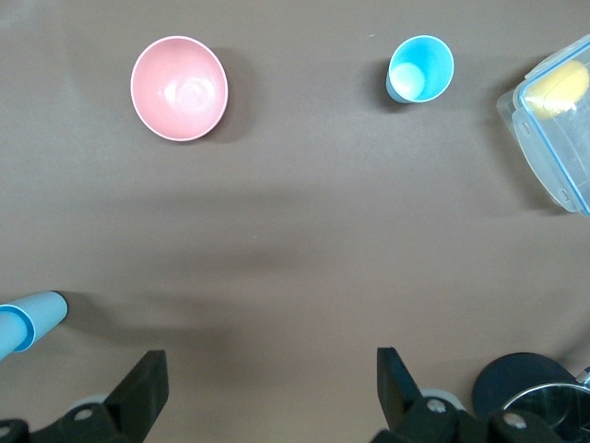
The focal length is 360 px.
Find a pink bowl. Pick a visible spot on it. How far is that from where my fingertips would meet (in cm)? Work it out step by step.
Where the fingertips would meet: at (273, 353), depth ~ 16.4 cm
Pink bowl: at (179, 80), depth ~ 50.8 cm
Ahead = object depth - fingertip depth = 50.8 - 16.4 = 34.4 cm
Right of the fingertips ~ -15.8 cm
Down from the fingertips ~ -26.3 cm
Distance = sqrt(ahead**2 + right**2 + down**2) = sqrt(34.4**2 + (-15.8)**2 + (-26.3)**2) = 46.1 cm
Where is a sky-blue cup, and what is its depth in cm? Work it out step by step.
Pixel: (420, 71)
Opposite edges: (419, 36), (419, 101)
Apparent span = 101 - 36 = 65 px
Actual span ~ 8.2 cm
Distance from the camera = focal length * actual span / apparent span = 360 * 8.2 / 65 = 45.4 cm
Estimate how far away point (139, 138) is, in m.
0.54
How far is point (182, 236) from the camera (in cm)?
56.9
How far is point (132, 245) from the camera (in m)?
0.58
